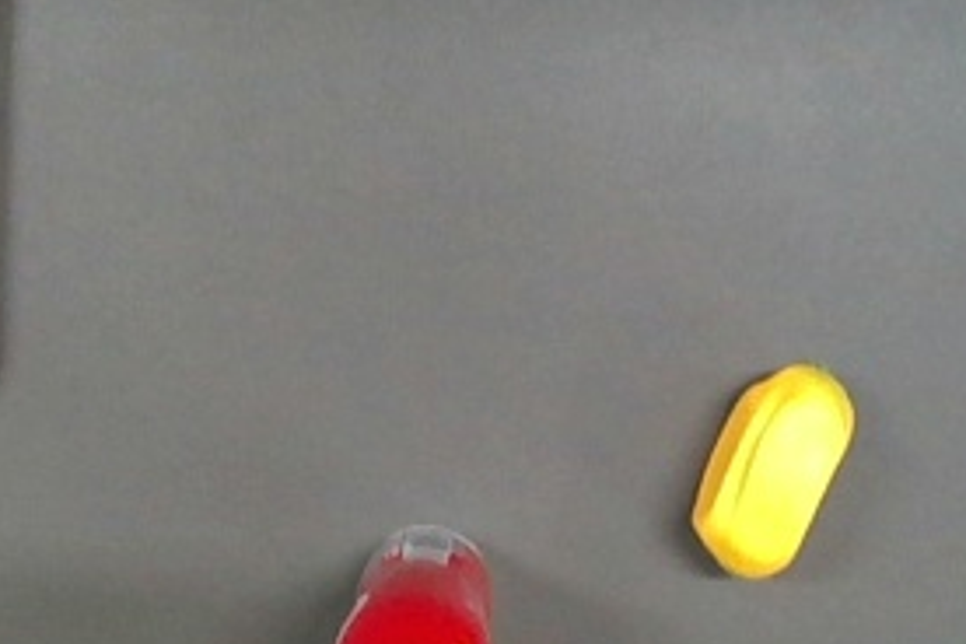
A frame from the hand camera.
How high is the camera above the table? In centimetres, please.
53.4 cm
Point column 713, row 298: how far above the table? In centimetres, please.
0.0 cm
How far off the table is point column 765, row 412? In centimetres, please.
3.7 cm
